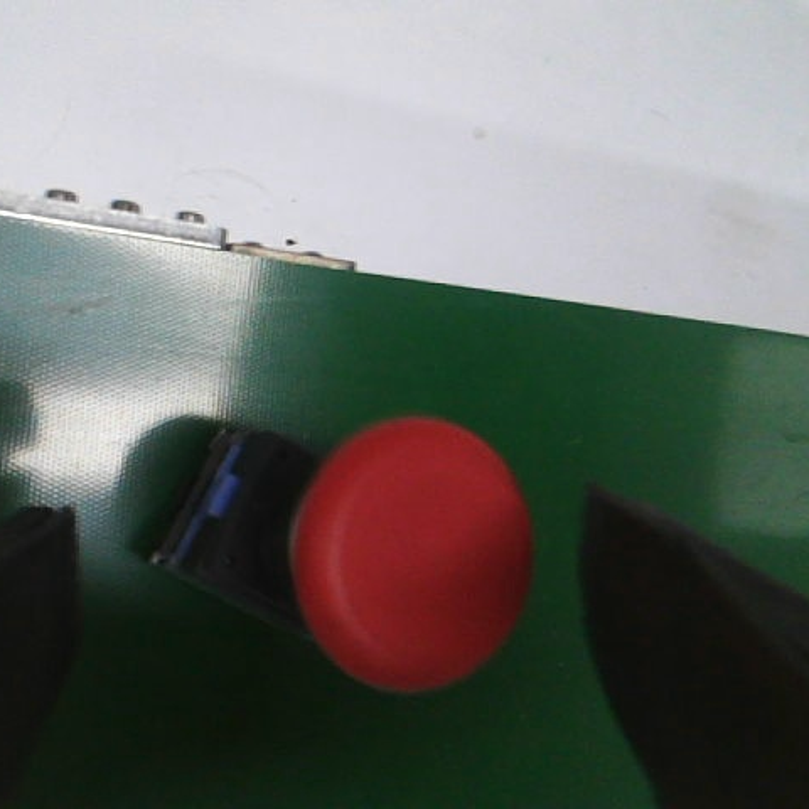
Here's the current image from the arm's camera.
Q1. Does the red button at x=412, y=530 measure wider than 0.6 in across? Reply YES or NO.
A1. YES.

